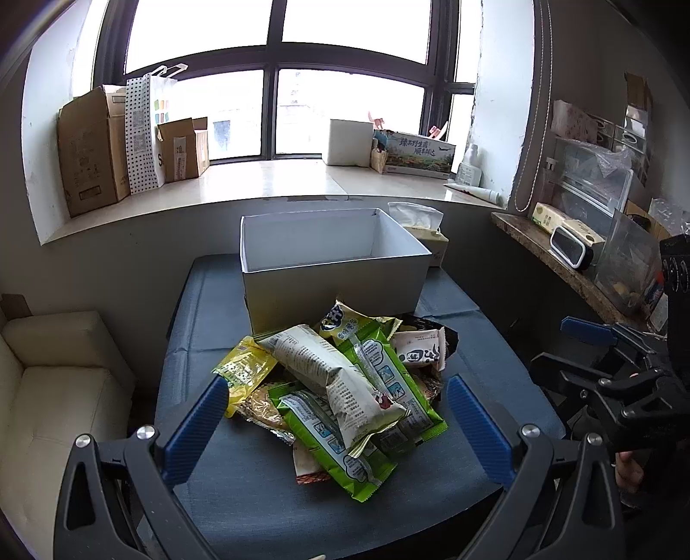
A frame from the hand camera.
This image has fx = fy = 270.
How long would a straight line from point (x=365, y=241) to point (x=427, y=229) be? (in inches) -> approx. 5.8 inches
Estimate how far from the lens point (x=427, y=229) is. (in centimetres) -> approx. 57.5 centimetres
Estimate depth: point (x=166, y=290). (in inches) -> approx. 23.4 inches
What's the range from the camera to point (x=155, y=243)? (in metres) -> approx. 0.513 metres
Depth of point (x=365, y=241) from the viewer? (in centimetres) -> approx. 58.5 centimetres
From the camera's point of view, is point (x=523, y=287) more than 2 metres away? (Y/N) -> N
